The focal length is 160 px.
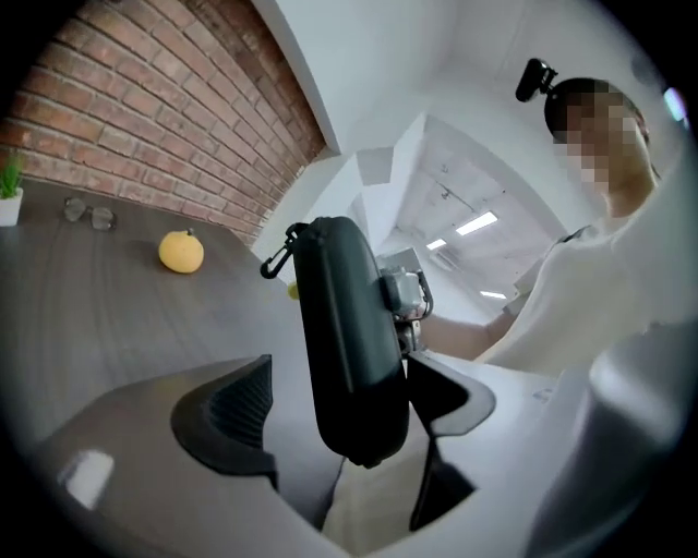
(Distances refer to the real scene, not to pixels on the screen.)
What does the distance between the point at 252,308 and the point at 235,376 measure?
326 mm

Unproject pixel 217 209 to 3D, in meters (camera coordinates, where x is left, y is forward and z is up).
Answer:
(0.529, 0.563, 0.276)

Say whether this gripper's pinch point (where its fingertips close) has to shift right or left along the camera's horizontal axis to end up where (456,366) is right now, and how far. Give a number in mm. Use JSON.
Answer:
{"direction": "right", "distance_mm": 54}

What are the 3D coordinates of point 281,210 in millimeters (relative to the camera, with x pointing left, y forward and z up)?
(351, 865, 367)

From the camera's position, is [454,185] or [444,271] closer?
[454,185]

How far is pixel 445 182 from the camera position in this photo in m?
2.454

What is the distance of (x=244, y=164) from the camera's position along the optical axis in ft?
1.742

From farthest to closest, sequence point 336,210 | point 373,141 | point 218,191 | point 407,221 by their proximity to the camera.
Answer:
point 407,221
point 336,210
point 373,141
point 218,191

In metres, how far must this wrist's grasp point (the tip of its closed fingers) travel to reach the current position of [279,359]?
0.243

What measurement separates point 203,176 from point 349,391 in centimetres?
73.5

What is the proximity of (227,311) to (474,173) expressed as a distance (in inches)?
122.60

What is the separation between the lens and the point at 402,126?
717 millimetres

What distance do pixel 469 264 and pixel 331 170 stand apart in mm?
5063

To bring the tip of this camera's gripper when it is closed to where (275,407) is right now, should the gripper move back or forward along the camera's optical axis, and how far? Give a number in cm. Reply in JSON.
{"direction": "forward", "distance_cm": 8.3}

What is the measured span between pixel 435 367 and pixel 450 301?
5.155 m

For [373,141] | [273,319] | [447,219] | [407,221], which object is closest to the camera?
[273,319]

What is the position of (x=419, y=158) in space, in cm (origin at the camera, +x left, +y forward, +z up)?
(-130.9, 236.2, 203.9)

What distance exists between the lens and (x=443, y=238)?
4.209m

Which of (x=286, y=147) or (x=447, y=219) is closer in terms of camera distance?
(x=286, y=147)

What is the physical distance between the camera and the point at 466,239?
3.425m

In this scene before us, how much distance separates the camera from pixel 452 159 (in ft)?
6.305

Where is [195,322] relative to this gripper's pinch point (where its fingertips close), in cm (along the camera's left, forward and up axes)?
(25.3, 10.2, -2.4)

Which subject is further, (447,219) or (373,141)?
(447,219)

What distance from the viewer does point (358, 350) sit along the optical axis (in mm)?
85

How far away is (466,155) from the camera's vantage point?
0.896 meters

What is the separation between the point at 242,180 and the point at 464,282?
17.460 ft

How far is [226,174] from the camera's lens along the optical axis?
0.498m
